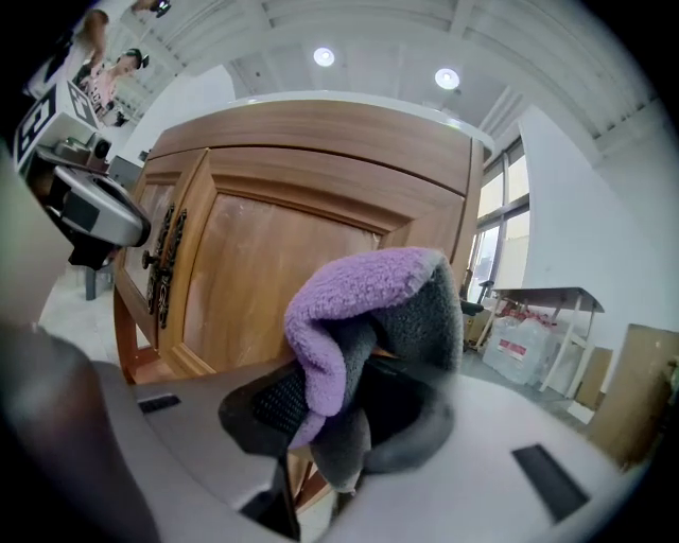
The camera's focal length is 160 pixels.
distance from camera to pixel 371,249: 4 in
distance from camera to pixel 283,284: 5 in
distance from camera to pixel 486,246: 99 in
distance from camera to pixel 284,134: 4 in
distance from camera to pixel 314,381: 3 in
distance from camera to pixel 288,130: 4 in
